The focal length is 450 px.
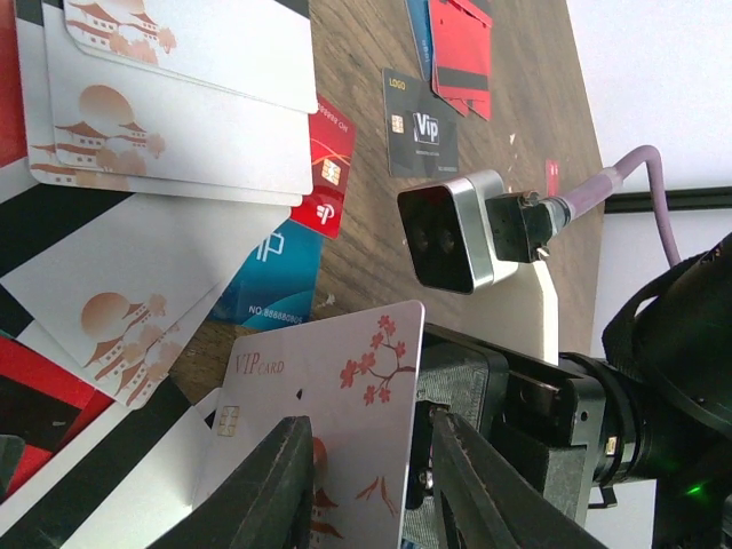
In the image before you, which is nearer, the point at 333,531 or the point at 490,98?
the point at 333,531

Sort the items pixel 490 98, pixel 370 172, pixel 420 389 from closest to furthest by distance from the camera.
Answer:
pixel 420 389 < pixel 370 172 < pixel 490 98

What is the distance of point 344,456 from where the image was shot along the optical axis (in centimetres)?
9.8

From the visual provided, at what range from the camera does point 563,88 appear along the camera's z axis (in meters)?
0.54

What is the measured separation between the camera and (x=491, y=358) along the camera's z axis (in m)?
0.15

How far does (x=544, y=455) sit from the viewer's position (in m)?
0.13

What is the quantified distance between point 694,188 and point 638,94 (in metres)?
0.27

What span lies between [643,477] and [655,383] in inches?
1.79

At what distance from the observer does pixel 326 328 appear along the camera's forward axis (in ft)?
0.38

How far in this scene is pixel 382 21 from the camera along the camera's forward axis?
0.22m

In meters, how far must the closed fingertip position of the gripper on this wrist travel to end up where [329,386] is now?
0.02

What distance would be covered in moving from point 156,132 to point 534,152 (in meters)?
0.40

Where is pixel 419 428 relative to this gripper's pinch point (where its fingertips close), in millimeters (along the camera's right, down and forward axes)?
(15, 13, 48)

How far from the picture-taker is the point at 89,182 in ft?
0.36

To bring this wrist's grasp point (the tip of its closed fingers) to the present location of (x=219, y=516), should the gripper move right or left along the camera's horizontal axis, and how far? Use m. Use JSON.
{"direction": "left", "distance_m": 0.020}

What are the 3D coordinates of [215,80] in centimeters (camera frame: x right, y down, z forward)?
(-4.8, -6.1, 13.8)

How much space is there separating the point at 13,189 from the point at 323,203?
0.349 feet

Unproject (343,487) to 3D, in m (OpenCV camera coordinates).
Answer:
(-0.006, 0.044, 0.095)

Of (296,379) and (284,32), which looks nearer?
(296,379)

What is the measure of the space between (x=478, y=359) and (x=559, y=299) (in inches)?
17.63

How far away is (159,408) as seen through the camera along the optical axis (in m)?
0.13

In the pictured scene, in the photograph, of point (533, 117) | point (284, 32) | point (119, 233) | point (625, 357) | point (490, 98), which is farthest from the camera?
point (533, 117)

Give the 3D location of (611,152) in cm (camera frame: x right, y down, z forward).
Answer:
(41.9, -21.9, 77.4)

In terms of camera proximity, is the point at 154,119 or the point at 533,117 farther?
the point at 533,117

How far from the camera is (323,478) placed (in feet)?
0.33

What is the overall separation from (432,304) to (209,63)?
181 mm

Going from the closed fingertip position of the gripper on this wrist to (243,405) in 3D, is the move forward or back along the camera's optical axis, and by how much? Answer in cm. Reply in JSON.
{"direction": "forward", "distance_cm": 3.9}
